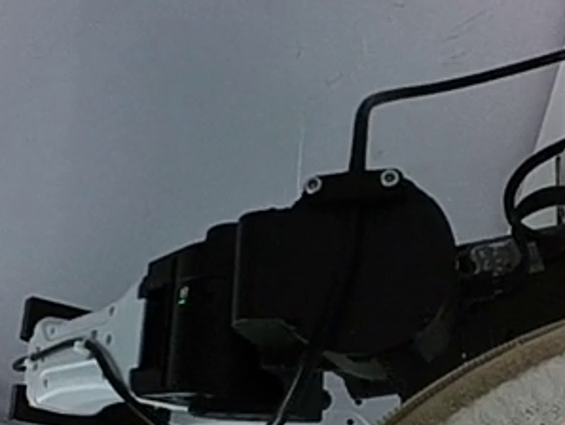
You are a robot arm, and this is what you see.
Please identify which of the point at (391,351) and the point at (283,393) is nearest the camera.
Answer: The point at (391,351)
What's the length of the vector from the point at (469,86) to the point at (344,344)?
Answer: 524 mm
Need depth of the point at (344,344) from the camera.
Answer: 177 mm
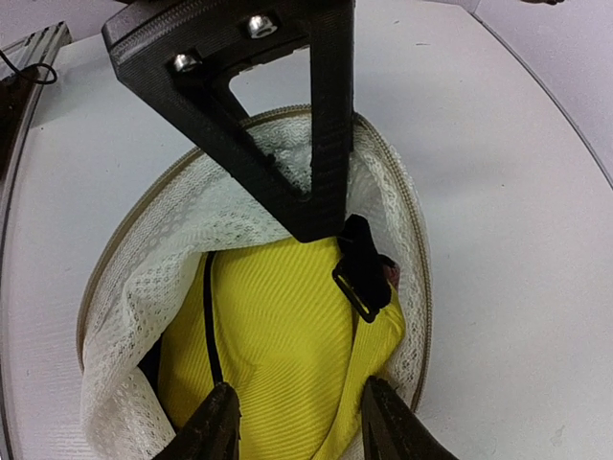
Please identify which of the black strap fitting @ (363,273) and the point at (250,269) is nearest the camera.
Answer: The black strap fitting @ (363,273)
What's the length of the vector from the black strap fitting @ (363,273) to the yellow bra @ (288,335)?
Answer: 46 mm
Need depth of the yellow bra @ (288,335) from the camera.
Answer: 127 mm
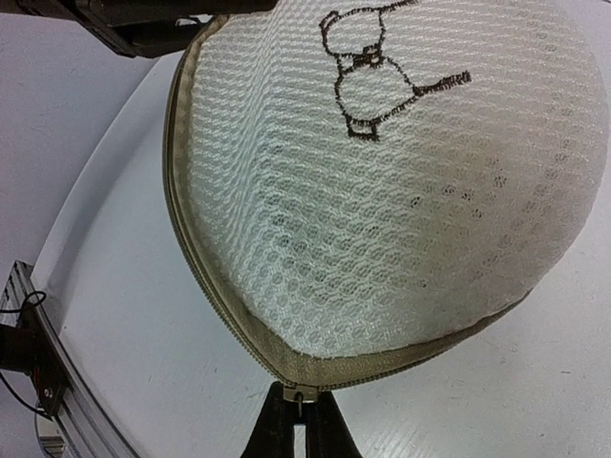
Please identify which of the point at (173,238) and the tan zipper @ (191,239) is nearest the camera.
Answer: The tan zipper @ (191,239)
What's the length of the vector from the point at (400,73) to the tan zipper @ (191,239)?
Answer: 84 mm
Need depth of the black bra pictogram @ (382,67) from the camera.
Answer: 89 mm
